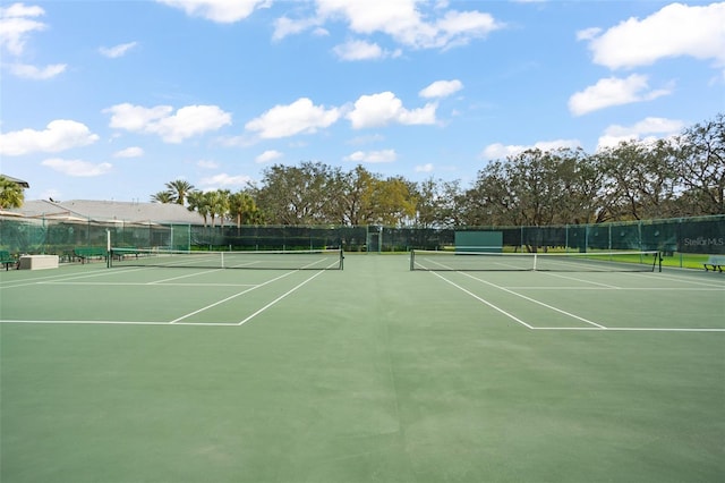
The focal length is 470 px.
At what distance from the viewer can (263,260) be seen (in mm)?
29953

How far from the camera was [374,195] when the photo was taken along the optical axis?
53969 millimetres

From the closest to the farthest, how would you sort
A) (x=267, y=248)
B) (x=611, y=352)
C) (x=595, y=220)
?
(x=611, y=352), (x=267, y=248), (x=595, y=220)

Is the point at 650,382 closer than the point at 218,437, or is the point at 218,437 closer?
the point at 218,437

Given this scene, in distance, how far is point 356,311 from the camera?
9.20 m

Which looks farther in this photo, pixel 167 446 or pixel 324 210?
pixel 324 210

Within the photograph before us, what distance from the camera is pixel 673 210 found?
126 feet

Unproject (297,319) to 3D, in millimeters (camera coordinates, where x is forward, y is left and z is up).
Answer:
(8258, 1147, -1366)

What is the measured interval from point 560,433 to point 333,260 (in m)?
26.4

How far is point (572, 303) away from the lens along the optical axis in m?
10.5

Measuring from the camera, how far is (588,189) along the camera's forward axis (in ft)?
149

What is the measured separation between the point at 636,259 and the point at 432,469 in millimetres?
32153

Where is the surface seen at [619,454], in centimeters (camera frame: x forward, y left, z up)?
(326, -179, -148)

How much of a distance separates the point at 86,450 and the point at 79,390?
4.82ft

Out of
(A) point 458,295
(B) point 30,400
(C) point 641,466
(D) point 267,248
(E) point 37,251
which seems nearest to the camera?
(C) point 641,466

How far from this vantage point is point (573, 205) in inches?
1770

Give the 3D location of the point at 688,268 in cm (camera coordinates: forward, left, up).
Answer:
(2231, -1549, -127)

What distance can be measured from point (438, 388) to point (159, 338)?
14.0 feet

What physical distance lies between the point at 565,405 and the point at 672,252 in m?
24.8

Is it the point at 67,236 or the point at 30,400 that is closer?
the point at 30,400

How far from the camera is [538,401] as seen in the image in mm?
4230

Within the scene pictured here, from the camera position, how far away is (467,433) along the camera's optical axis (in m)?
3.55

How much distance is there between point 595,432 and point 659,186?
144ft
